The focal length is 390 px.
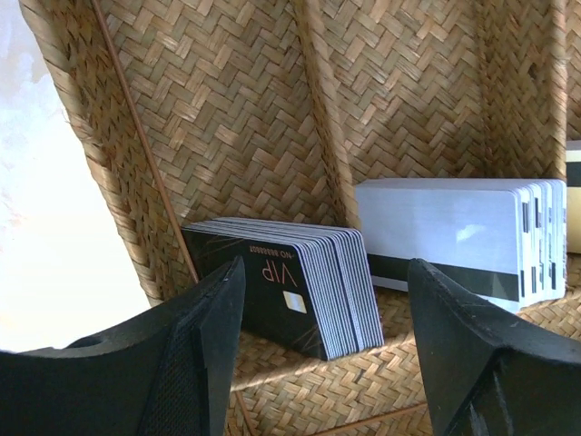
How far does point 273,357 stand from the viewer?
0.581 feet

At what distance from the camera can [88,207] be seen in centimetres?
20.5

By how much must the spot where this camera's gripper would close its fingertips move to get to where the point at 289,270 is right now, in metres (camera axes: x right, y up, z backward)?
(-0.014, -0.001, -0.004)

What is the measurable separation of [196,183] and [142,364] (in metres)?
0.140

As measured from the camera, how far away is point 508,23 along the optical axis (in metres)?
0.156

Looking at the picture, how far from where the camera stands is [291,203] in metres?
0.206

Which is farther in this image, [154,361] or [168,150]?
[168,150]

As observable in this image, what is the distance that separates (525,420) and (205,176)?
6.70 inches

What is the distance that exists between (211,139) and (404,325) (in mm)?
127

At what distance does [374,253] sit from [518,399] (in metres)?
0.139

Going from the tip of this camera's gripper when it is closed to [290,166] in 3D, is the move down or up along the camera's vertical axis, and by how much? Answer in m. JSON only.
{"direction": "up", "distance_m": 0.045}

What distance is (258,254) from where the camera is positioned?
0.163 m

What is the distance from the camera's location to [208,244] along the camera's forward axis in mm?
190

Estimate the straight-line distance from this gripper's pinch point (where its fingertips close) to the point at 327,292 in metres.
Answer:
0.009

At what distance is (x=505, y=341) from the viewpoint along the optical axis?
7.0 cm

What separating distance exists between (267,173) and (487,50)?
121 millimetres

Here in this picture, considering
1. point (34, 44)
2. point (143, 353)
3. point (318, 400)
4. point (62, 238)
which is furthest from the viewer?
point (318, 400)

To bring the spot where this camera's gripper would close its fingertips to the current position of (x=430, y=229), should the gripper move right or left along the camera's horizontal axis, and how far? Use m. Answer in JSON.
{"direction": "right", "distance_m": 0.049}

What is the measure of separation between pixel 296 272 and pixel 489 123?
126mm

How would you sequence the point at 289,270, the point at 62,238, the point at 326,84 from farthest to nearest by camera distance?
the point at 62,238, the point at 289,270, the point at 326,84

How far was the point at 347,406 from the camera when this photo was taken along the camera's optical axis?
0.817 feet

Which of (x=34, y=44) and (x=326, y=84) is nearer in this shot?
(x=326, y=84)

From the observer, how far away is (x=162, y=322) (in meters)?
0.089

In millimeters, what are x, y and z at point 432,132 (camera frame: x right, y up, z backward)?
(74, 45, -198)

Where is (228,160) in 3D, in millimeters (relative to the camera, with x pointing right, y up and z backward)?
(-30, 29, -198)

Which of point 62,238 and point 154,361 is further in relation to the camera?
point 62,238

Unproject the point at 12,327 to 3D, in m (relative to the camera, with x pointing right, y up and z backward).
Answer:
(-0.148, -0.059, -0.222)
